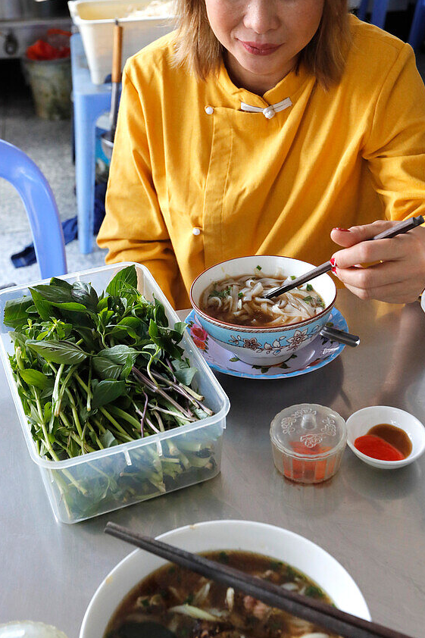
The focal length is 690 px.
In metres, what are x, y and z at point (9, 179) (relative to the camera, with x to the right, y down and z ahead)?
(-0.46, -0.32, 1.58)

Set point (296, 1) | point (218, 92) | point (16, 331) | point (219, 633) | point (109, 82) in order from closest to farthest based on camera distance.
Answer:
1. point (219, 633)
2. point (16, 331)
3. point (296, 1)
4. point (218, 92)
5. point (109, 82)

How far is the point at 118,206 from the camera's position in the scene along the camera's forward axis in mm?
1580

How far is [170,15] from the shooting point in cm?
267

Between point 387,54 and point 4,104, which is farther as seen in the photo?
point 4,104

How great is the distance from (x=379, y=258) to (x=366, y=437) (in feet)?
0.97

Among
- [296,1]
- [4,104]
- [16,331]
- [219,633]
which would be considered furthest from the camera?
[4,104]

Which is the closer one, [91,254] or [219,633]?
[219,633]

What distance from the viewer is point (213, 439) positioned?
91cm

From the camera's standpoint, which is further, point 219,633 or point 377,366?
point 377,366

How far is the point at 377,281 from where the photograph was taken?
3.66ft

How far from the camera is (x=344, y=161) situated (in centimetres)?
144

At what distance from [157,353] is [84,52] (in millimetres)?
2798

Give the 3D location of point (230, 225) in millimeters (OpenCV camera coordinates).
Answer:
(40, -206, 1525)

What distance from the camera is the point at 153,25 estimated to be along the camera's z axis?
2.73 metres

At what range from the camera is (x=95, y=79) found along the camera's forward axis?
3.03m

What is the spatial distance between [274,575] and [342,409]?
0.40 meters

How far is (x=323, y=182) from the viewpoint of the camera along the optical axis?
4.92 feet

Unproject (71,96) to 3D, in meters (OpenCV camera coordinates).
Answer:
(-0.90, -1.43, 4.47)

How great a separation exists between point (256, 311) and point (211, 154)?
19.5 inches

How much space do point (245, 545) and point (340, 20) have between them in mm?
1067

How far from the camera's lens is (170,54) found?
1507 millimetres

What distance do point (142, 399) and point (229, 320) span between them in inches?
9.1
